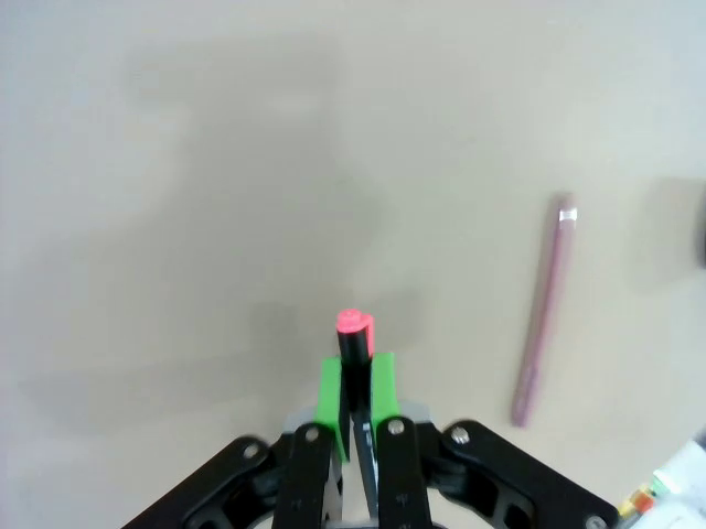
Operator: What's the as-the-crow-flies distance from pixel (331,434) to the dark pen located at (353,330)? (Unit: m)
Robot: Approximately 0.043 meters.
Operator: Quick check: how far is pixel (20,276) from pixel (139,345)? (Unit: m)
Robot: Approximately 0.063 meters.
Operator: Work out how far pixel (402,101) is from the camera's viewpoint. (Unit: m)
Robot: Approximately 0.150 meters.
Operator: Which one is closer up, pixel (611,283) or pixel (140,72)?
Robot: Pixel (140,72).
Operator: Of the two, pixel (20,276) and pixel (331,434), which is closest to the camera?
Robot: Pixel (331,434).
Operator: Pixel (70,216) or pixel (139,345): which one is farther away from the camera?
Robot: Pixel (139,345).
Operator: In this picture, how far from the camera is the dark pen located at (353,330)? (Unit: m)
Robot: Approximately 0.139 meters.
